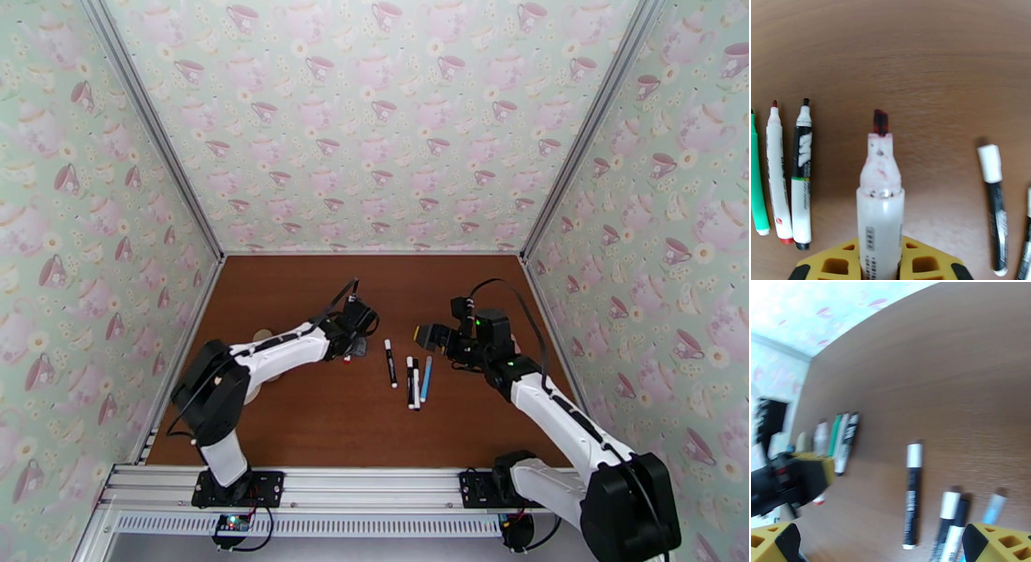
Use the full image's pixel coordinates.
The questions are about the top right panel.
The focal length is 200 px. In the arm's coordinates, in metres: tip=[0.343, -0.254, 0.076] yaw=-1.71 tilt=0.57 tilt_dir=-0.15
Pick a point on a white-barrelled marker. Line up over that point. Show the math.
White-barrelled marker: pixel (880, 211)
Where the gripper would land: (886, 241)
Offset right in the picture ≈ -0.003 m
Offset up in the picture ≈ 0.026 m
Picture right, in the arm's axes = (cos(yaw), sin(yaw)) = (cos(-1.71), sin(-1.71)) = (-0.139, -0.990)
Picture up, in the arm's axes = (-sin(yaw), cos(yaw)) = (0.990, -0.139)
Move = offset right × picture right + offset up × picture up = -0.003 × (-0.139, -0.990) + 0.026 × (0.990, -0.139) = (0.026, -0.001) m
New position = tip + move = (0.343, -0.254) + (0.026, -0.001) = (0.369, -0.255) m
Distance to move = √(0.026² + (-0.001)²) = 0.026 m
Lined up before moving (within 0.02 m)? 0.026 ≥ 0.02, so no
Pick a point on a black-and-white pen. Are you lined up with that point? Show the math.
Black-and-white pen: pixel (802, 180)
Where the gripper would land: (886, 241)
Offset right in the picture ≈ -0.065 m
Offset up in the picture ≈ 0.026 m
Picture right, in the arm's axes = (cos(yaw), sin(yaw)) = (cos(-1.71), sin(-1.71)) = (-0.139, -0.990)
Picture up, in the arm's axes = (-sin(yaw), cos(yaw)) = (0.990, -0.139)
Move = offset right × picture right + offset up × picture up = -0.065 × (-0.139, -0.990) + 0.026 × (0.990, -0.139) = (0.035, 0.061) m
New position = tip + move = (0.343, -0.254) + (0.035, 0.061) = (0.378, -0.193) m
Distance to move = √(0.035² + 0.061²) = 0.070 m
Lined up (within 0.02 m)? 0.070 ≥ 0.02, so no
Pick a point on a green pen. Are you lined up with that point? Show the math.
Green pen: pixel (755, 177)
Where the gripper would land: (886, 241)
Offset right in the picture ≈ -0.118 m
Offset up in the picture ≈ 0.025 m
Picture right, in the arm's axes = (cos(yaw), sin(yaw)) = (cos(-1.71), sin(-1.71)) = (-0.139, -0.990)
Picture up, in the arm's axes = (-sin(yaw), cos(yaw)) = (0.990, -0.139)
Move = offset right × picture right + offset up × picture up = -0.118 × (-0.139, -0.990) + 0.025 × (0.990, -0.139) = (0.041, 0.113) m
New position = tip + move = (0.343, -0.254) + (0.041, 0.113) = (0.384, -0.141) m
Distance to move = √(0.041² + 0.113²) = 0.120 m
Lined up (within 0.02 m)? 0.120 ≥ 0.02, so no
